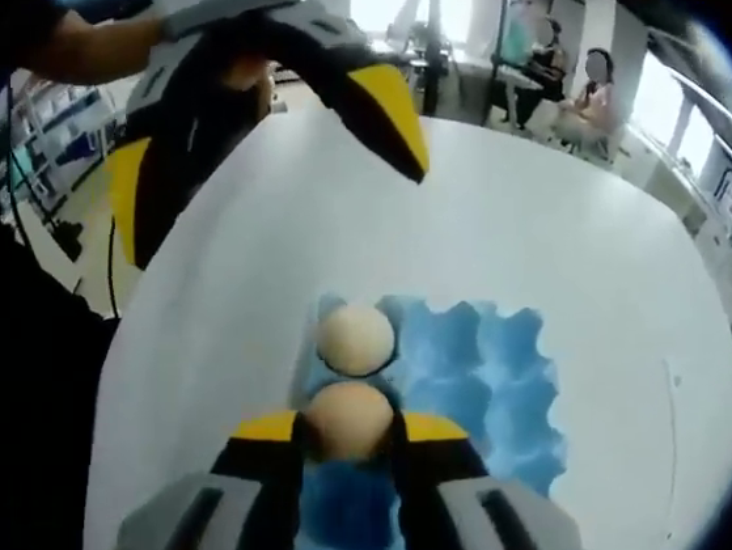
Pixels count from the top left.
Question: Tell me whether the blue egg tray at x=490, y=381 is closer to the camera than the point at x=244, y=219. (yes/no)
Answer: yes

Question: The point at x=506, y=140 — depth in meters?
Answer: 0.41 m

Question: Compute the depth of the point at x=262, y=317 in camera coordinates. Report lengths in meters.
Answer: 0.19 m

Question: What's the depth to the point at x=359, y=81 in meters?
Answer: 0.08 m

